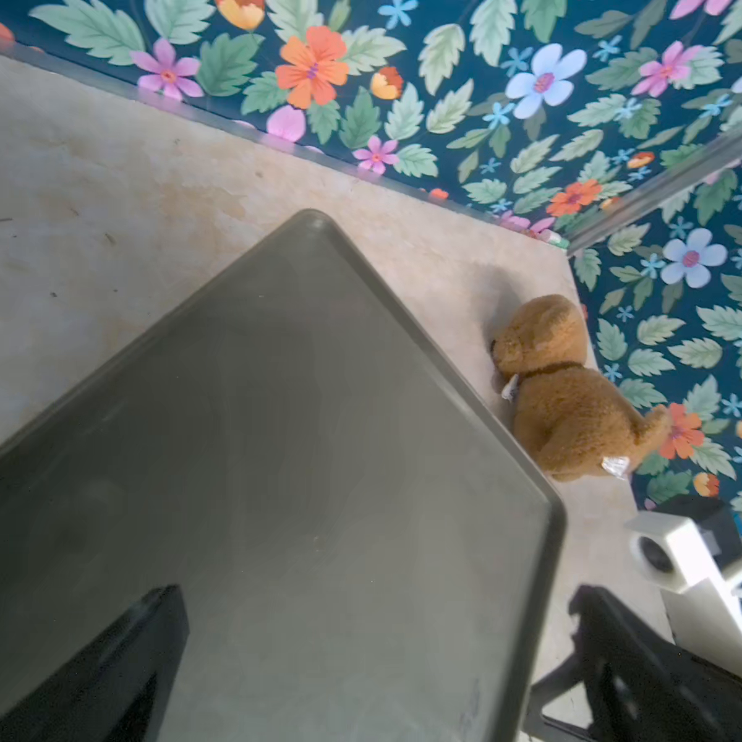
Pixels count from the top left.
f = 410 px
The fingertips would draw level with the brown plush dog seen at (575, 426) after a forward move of 33.7 centimetres.
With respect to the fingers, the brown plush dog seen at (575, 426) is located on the right.
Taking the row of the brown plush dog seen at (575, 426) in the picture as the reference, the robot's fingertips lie below it.
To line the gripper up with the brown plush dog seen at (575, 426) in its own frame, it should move 21.9 centimetres right and 17.8 centimetres down.
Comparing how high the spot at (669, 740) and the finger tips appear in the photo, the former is lower.
